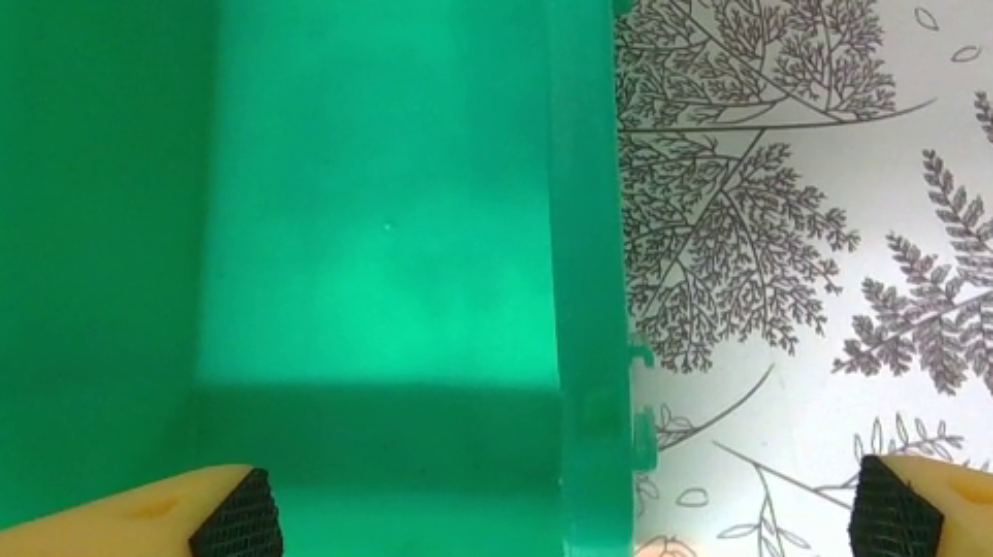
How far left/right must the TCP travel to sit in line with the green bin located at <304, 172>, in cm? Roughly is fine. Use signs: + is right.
-6
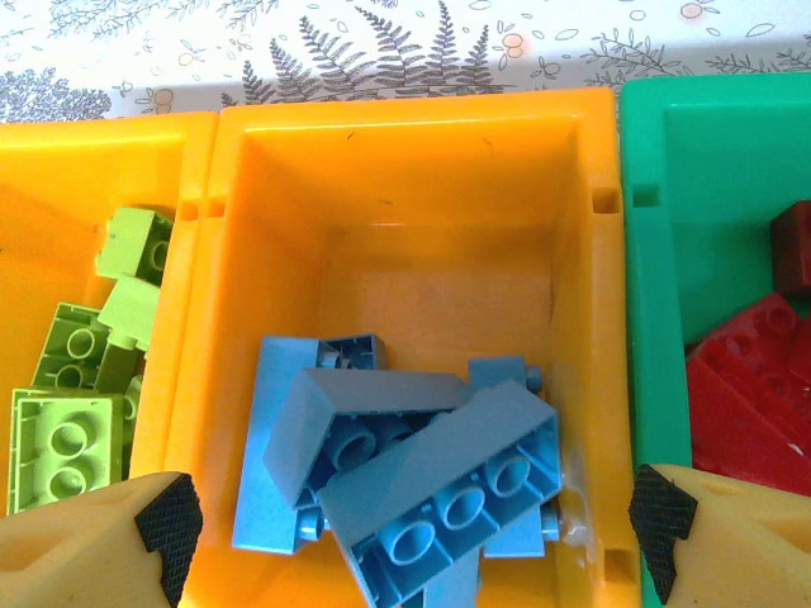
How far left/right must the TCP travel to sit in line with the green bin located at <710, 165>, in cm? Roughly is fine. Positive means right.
9
